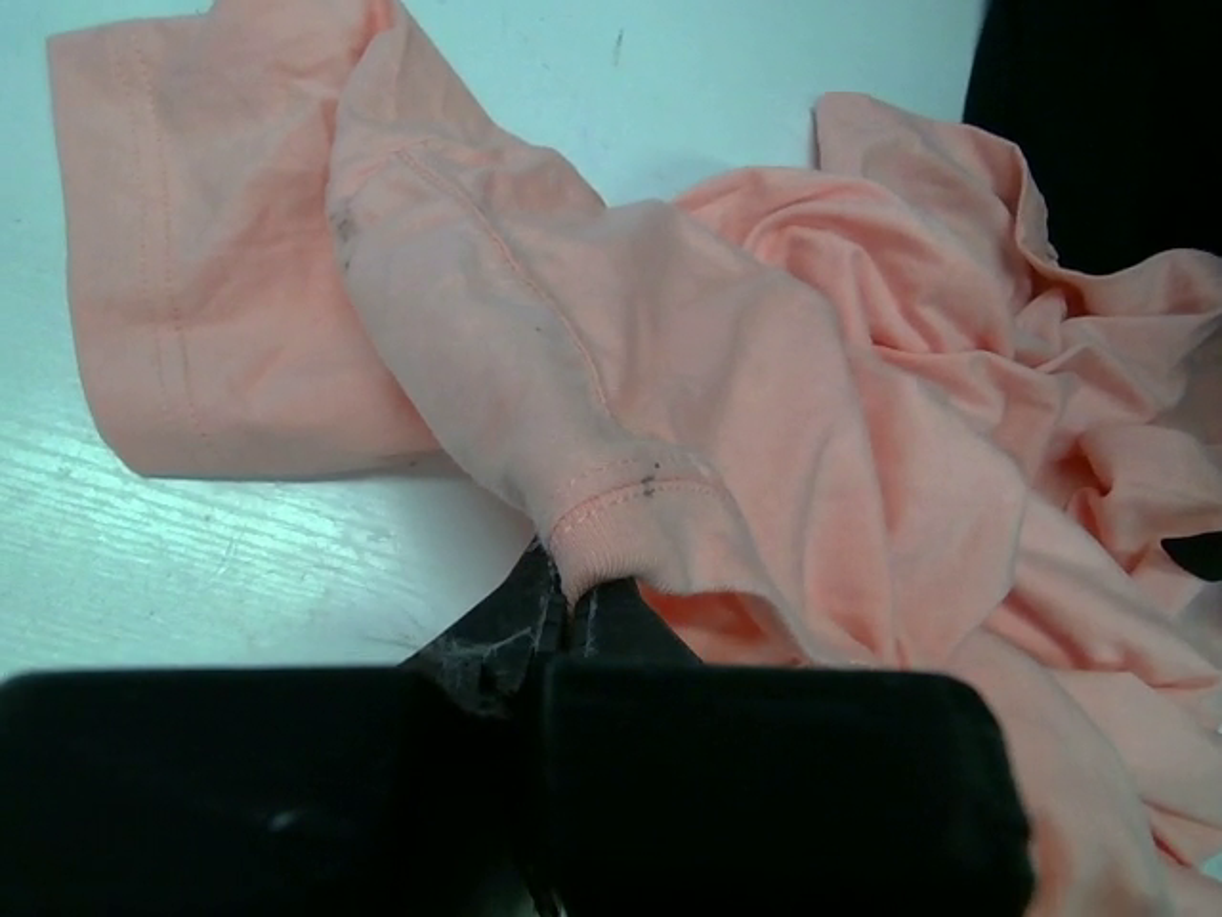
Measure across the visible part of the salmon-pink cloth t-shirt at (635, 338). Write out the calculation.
Actual span ≈ 40.0 cm
Edges: (50, 50), (1182, 607)
Apparent span = √((1182 - 50)² + (607 - 50)²) = 1262 px
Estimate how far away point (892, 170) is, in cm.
29.5
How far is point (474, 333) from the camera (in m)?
0.158
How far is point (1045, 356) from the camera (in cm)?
27.3
